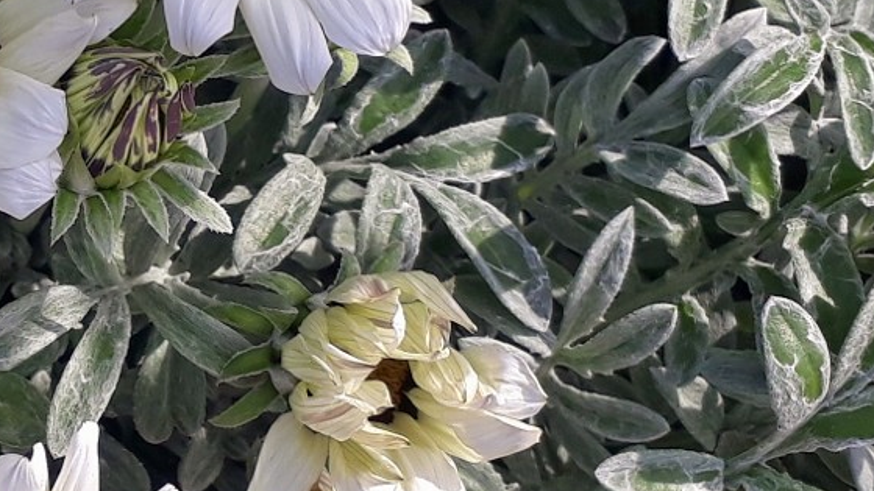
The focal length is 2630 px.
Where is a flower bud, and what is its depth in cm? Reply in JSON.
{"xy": [125, 113], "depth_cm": 34.8}
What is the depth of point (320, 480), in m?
0.372
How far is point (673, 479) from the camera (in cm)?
38.2
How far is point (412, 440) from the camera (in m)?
0.368
